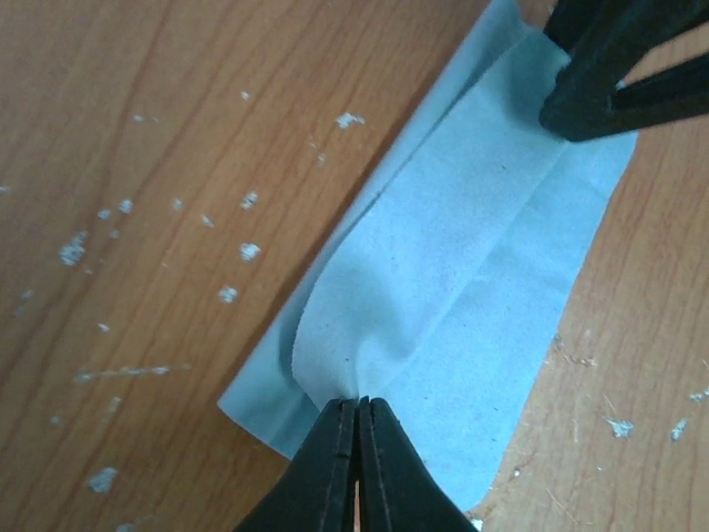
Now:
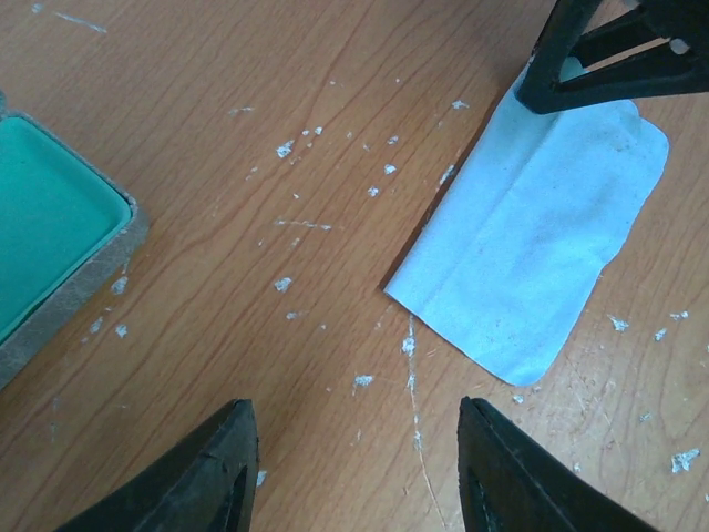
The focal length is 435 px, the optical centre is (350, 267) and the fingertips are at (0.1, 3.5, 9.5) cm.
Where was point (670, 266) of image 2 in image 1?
[684, 321]
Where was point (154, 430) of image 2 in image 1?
out of view
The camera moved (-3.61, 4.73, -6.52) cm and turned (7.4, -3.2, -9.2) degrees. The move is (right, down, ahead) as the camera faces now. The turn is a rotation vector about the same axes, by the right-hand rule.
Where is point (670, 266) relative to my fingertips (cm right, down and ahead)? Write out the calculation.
Match in image 1: (684, 321)
Lens distortion: small
With the camera's turn undone = (684, 321) rotated by (-7.4, 3.2, 9.2) degrees = (718, 443)
Shift in y = 443 - 266 = 177 px
Pixels from centre = 443 - 267 = 176 px
Depth = (focal length * move down - pixels from centre * move ahead) / shift = (435 * 4.73 - 176 * (-6.52)) / 177 = (2057.55 - (-1147.52)) / 177 = 3205.07 / 177 = 18.1 cm
Right of the camera: about 13.5 cm
Down from the camera: about 0.0 cm
From the fingertips = (right, down, depth) - fingertips = (13.5, 0.0, 18.1) - (0.1, 3.5, 9.5) = (13.4, -3.5, 8.6) cm
Between the fingers? no
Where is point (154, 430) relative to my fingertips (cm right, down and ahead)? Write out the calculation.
Match in image 1: out of view, so can't triangulate
Estimated depth: about 14.7 cm
Right of the camera = (x - centre x) * depth / focal length = (154 - 350) * 14.7 / 435 = -6.6 cm
Down from the camera = (y - centre y) * depth / focal length = (430 - 267) * 14.7 / 435 = 5.5 cm
From the fingertips = (right, down, depth) - fingertips = (-6.6, 5.5, 14.7) - (0.1, 3.5, 9.5) = (-6.7, 2.0, 5.2) cm
Between the fingers? no
